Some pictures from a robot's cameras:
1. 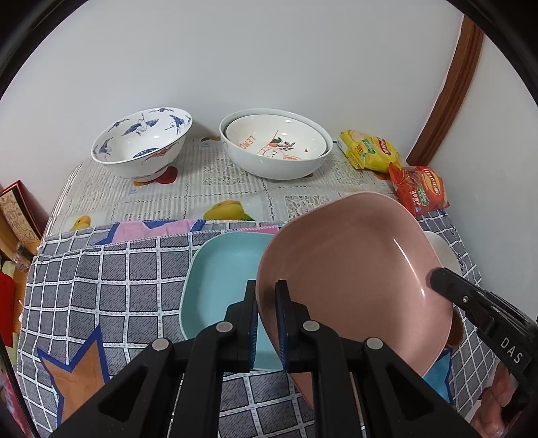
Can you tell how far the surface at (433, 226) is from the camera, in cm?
Roughly 34.6 centimeters
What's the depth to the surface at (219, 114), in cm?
Roughly 36.4 centimeters
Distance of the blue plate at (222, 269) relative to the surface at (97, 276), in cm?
Roughly 16.5 centimeters
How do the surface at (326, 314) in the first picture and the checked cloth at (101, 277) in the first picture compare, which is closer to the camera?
The surface at (326, 314) in the first picture
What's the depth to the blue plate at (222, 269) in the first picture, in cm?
Roughly 22.1 centimeters
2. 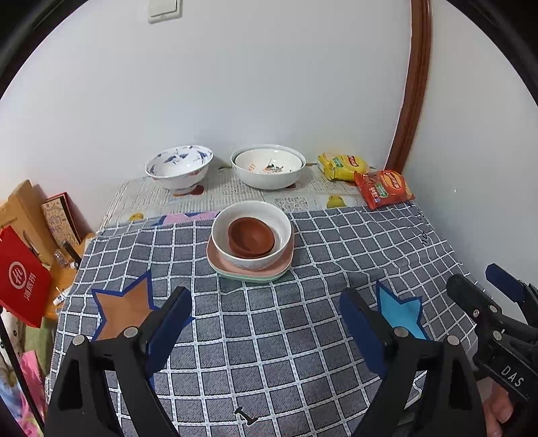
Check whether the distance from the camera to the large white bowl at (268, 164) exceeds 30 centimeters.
Yes
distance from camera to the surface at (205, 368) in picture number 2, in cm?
Roughly 22.1 centimeters
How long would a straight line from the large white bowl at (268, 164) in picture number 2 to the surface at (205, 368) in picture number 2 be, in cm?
Roughly 53.1 centimeters
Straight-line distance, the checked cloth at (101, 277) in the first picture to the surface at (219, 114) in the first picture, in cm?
Roughly 35.9 centimeters
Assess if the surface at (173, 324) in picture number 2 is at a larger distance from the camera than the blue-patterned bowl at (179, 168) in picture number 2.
No
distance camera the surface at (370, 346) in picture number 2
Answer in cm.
Roughly 7.0 centimeters
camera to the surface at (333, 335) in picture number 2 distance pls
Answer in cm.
Roughly 26.6 centimeters
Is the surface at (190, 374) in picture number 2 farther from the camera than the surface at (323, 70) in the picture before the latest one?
No
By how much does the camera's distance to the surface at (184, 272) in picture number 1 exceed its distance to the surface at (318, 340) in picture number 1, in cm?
Roughly 15.5 centimeters
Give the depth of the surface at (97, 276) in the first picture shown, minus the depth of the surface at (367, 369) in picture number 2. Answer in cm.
-3.3 centimeters
